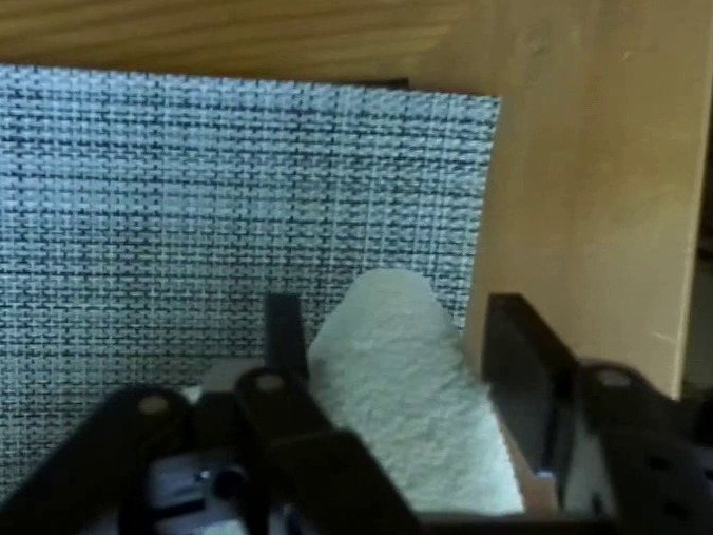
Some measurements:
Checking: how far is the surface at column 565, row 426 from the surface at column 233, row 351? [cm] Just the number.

9.7

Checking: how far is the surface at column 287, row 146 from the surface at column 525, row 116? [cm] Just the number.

6.1

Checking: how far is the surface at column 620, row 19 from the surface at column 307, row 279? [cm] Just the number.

10.0

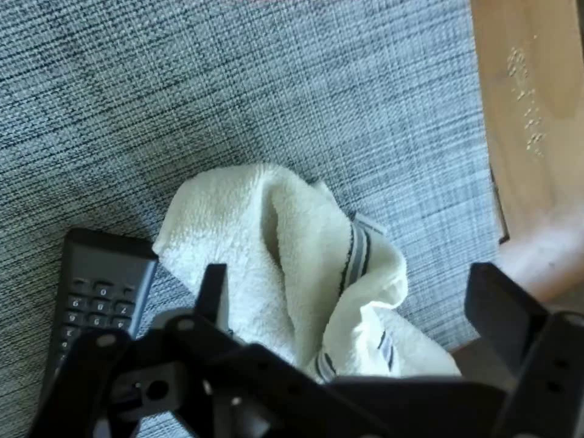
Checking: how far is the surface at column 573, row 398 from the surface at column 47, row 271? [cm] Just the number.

26.6

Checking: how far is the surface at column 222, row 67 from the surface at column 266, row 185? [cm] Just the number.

7.0

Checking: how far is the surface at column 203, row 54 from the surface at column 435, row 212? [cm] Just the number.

18.9

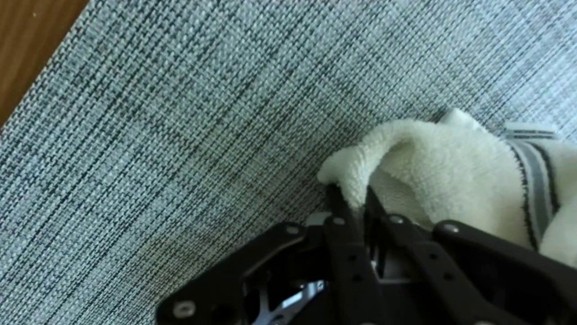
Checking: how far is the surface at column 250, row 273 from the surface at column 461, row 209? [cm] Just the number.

10.7

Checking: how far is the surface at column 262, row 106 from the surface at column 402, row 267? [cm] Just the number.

9.4

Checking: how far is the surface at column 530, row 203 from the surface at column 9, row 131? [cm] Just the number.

23.8

